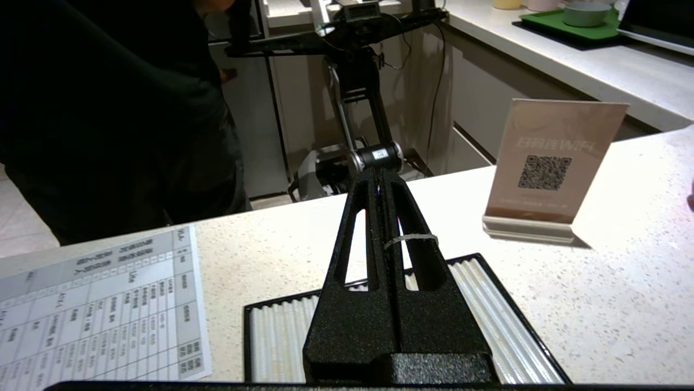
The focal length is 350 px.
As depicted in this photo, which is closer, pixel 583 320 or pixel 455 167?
pixel 583 320

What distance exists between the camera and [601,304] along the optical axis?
33.8 cm

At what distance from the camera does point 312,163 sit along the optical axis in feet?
5.206

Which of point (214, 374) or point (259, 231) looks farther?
point (259, 231)

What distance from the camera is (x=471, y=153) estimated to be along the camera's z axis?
4.345 ft

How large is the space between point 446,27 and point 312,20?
525 mm

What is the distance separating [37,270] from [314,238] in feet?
1.045

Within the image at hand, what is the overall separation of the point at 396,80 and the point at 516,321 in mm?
1594

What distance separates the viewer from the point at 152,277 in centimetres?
38.8

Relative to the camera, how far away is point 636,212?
429 millimetres

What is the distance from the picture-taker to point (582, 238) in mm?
401

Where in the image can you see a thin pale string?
(411, 237)

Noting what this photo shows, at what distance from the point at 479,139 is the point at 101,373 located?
122.5 centimetres

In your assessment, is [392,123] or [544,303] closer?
[544,303]

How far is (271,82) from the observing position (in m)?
1.556

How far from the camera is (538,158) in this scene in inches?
14.42

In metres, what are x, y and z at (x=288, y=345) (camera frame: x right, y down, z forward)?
(-0.027, 0.066, 0.160)

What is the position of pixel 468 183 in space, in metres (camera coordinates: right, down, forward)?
(0.163, -0.022, 0.485)
